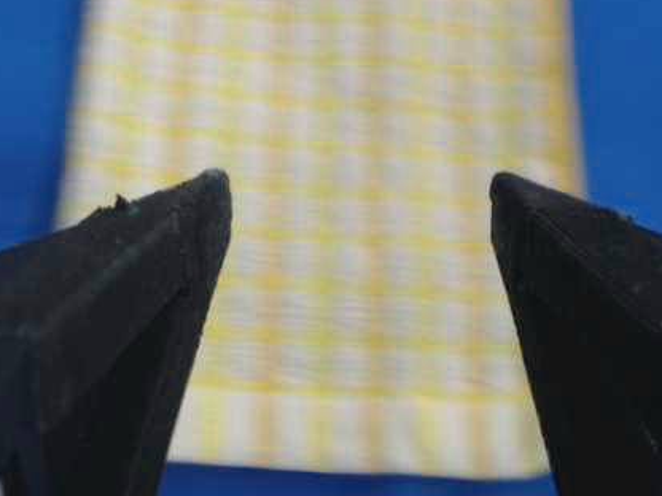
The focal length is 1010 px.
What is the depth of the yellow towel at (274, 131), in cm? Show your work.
Actual span: about 13.6 cm
Endpoints: (72, 131), (575, 131)
Span in the image = 575 - 72 = 503 px
Depth = focal length * actual span / span in the image = 1010 * 13.6 / 503 = 27.3 cm
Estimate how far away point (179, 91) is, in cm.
27.0
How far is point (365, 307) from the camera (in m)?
0.255
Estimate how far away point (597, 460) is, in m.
0.116
